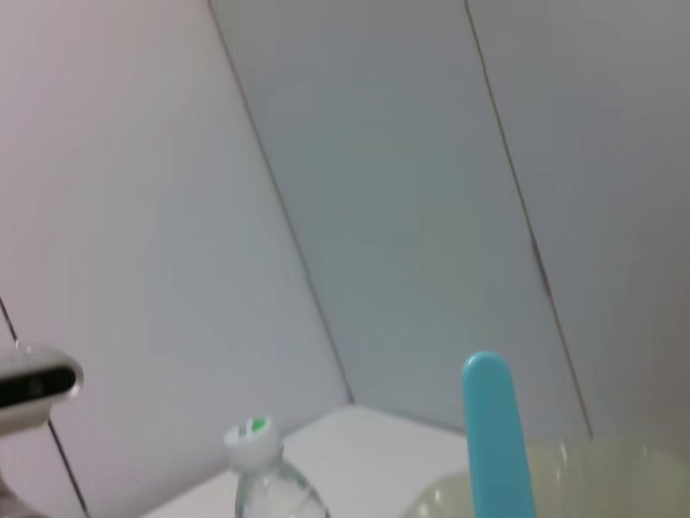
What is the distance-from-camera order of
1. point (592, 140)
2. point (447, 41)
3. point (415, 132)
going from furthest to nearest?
1. point (415, 132)
2. point (447, 41)
3. point (592, 140)

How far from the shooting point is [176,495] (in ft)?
2.72

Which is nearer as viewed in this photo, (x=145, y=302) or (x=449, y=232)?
(x=449, y=232)

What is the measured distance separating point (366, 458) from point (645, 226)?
416 mm

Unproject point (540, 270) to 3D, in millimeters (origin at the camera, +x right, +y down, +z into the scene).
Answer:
(153, 8, 532)

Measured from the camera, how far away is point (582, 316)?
51.4cm

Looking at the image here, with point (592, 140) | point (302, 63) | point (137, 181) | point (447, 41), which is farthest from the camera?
point (137, 181)

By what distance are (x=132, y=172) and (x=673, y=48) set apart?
0.61 meters

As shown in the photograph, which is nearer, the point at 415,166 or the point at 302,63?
the point at 415,166

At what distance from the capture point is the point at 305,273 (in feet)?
2.91

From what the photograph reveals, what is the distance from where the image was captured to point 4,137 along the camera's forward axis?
29.01 inches

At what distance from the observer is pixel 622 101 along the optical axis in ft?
1.39

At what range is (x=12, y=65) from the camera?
740 millimetres

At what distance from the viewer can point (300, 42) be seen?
69.4cm

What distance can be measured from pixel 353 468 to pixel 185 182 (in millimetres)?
401

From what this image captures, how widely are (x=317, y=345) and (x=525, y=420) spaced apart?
1.156 ft

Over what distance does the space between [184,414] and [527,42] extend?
23.83 inches

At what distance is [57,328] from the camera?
0.77 metres

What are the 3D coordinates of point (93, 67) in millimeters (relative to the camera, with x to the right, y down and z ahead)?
(-304, -227, 776)

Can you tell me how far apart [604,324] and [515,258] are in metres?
0.09

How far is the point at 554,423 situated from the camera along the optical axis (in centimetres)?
58.6

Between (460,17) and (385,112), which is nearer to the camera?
(460,17)

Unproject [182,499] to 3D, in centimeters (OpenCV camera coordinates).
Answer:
(-20.0, 28.2, 77.8)
